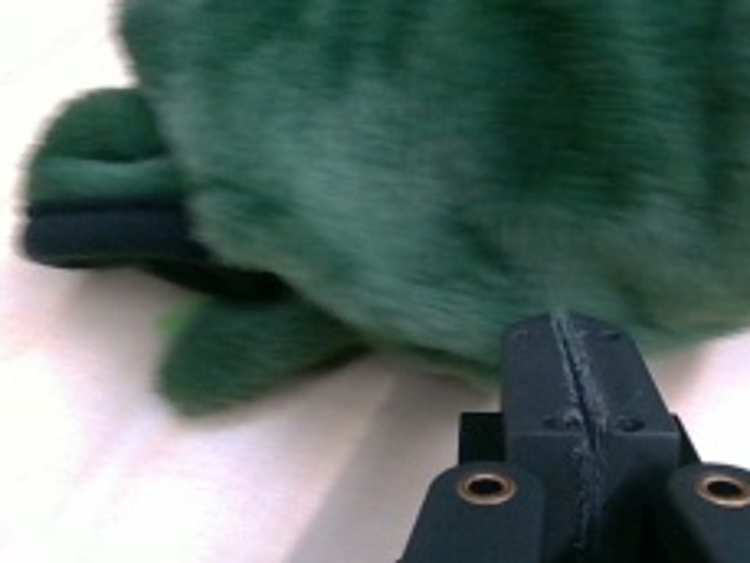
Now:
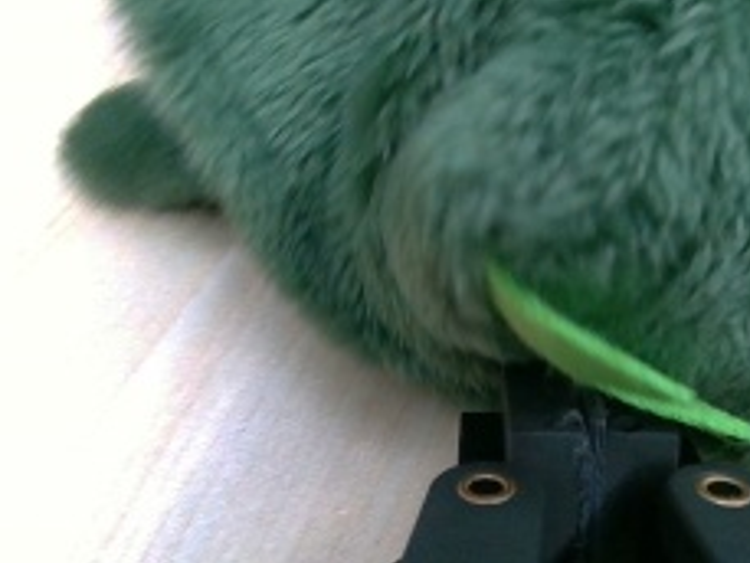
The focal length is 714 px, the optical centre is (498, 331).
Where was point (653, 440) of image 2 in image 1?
on the gripper
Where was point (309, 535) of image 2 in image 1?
[284, 520]
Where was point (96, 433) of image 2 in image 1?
[120, 434]
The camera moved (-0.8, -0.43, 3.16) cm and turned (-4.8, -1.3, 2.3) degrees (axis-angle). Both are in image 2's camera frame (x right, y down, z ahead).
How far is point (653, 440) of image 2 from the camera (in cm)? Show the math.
Same point in image 1: it moves with the camera, so can't triangulate
Depth by eye ≈ 7.8 cm
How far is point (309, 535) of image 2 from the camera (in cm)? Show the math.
Same point in image 1: (284, 520)
Lens distortion: small
Without the rotation = (284, 520) rotated by (4.8, 1.3, -2.3) degrees = (312, 464)
Disparity in y = 464 - 535 = -71 px
Pixels from centre = 464 - 331 = 133 px
Depth = (focal length × move down - pixels from centre × move ahead) / disparity = (714 × (-0.43) - 133 × 3.16) / (-71) = (-307.02 - 420.28) / (-71) = -727.3 / (-71) = 10.2 cm
